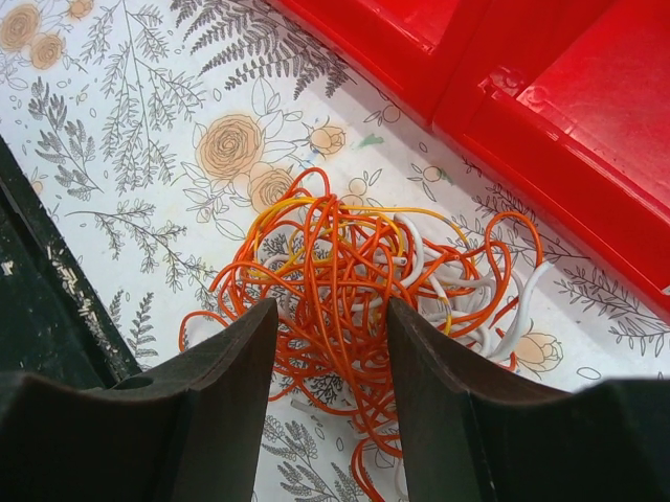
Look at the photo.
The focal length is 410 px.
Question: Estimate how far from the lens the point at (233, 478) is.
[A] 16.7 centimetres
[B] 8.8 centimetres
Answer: [B]

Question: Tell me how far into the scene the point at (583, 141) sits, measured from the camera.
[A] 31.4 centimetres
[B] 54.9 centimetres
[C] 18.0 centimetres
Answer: [C]

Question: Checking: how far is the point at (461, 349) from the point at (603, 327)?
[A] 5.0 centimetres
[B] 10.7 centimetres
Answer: [B]

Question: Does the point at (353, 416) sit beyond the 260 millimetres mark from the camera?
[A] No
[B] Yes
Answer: [A]

